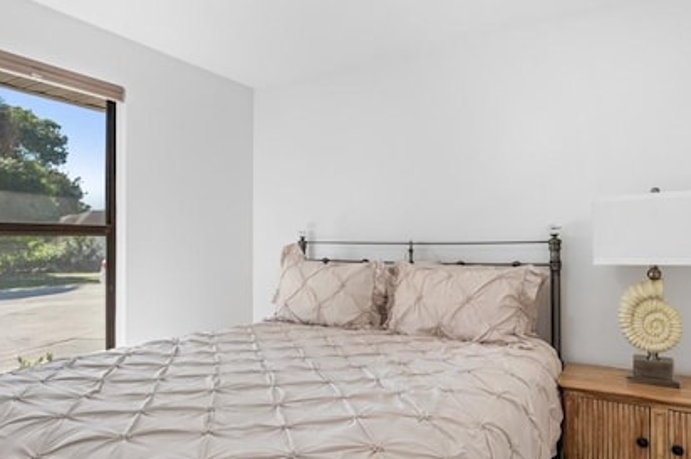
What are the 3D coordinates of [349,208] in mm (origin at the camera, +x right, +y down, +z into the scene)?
(25, -144, 3600)

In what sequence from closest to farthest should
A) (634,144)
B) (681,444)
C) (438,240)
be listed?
1. (681,444)
2. (634,144)
3. (438,240)

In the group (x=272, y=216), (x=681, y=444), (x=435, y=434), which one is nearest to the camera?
(x=435, y=434)

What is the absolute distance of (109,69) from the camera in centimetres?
309

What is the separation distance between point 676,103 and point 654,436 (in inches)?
62.8

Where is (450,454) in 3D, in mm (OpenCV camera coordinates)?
(258, 559, 1242)

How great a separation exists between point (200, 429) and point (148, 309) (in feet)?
7.25

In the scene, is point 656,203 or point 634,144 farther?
point 634,144

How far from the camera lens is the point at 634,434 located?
2102 mm

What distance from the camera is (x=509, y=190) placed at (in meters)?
2.98

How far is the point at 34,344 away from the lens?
2.87 meters

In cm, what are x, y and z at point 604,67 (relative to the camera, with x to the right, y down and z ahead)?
(137, -85, 276)

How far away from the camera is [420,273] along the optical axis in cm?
283

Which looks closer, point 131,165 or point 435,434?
point 435,434

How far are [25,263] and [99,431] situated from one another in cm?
198

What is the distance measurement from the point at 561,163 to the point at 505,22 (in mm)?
854

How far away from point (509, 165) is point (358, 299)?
117 centimetres

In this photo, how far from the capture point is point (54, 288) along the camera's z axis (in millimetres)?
2945

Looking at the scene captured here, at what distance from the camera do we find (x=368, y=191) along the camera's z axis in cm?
352

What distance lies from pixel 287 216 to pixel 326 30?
1420 millimetres

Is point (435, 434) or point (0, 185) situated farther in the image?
point (0, 185)

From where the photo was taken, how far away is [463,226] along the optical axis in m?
3.12

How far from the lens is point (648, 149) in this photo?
8.61 feet
